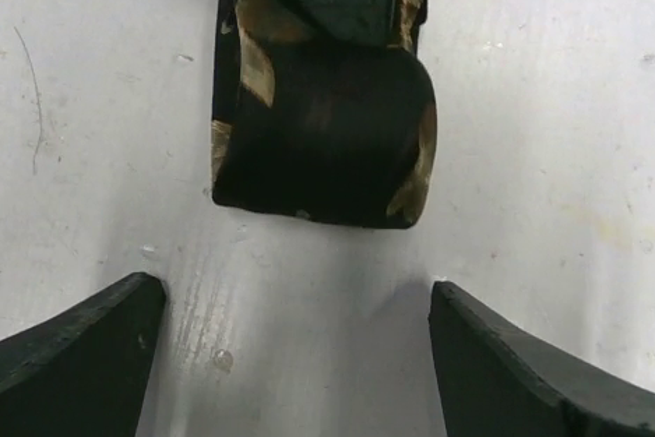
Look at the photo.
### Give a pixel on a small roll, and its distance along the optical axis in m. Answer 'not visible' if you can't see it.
column 324, row 138, 0.134 meters

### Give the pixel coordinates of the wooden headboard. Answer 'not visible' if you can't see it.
not visible

